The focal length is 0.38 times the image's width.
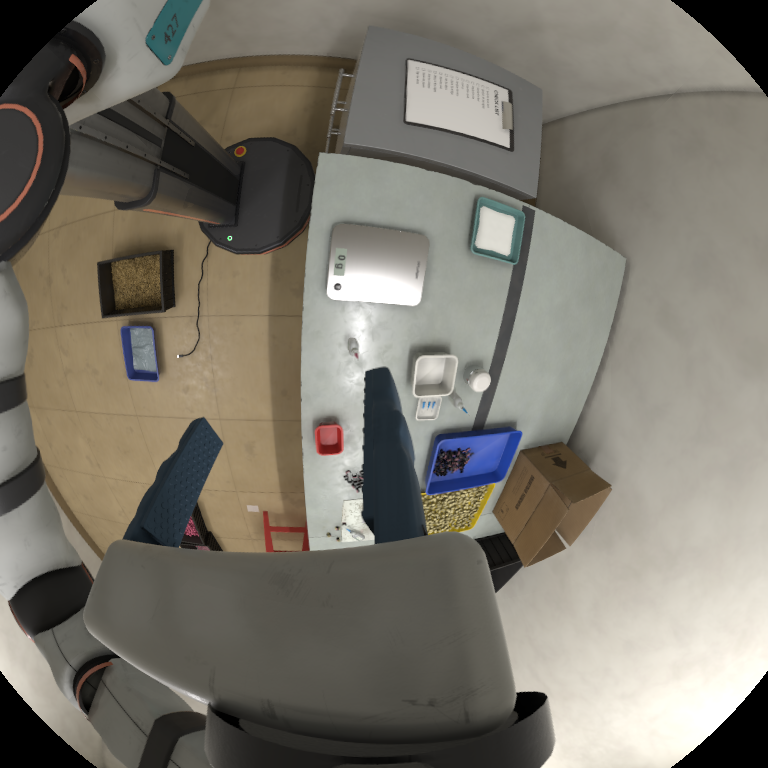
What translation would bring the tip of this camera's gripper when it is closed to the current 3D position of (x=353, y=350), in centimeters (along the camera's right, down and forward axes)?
(-6.0, -7.5, 48.3)

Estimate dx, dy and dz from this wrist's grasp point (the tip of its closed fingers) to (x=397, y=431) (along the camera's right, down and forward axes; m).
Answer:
(0.011, 0.013, -0.045)

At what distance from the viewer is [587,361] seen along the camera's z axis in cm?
91.0

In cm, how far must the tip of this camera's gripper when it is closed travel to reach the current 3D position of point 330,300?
53.6

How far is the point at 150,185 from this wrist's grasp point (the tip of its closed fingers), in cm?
57.6

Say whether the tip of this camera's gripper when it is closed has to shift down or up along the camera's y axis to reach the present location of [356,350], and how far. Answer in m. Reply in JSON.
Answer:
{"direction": "up", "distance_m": 0.075}

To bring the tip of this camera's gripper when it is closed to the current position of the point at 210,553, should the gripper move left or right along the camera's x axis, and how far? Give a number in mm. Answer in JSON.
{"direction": "left", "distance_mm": 39}

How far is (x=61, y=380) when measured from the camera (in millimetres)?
1043

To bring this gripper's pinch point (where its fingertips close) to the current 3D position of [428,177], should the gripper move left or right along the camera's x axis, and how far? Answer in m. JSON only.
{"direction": "right", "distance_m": 0.108}

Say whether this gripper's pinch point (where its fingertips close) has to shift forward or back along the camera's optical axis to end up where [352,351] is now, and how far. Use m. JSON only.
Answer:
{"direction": "forward", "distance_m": 0.484}

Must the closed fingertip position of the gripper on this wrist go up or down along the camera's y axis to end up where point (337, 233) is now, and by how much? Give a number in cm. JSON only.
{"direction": "up", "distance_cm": 31.9}

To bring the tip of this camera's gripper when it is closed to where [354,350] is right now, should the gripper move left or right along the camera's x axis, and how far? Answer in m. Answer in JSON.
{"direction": "left", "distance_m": 0.057}

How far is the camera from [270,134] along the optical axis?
901 millimetres

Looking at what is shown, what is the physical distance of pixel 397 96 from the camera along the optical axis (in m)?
0.446

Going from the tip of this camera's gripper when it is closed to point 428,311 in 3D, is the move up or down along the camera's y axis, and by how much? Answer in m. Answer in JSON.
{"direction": "up", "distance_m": 0.181}

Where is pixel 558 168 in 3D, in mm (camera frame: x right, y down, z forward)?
(898, -1109, 999)

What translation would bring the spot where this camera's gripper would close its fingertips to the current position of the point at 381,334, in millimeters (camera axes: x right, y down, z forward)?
(0, -122, 552)
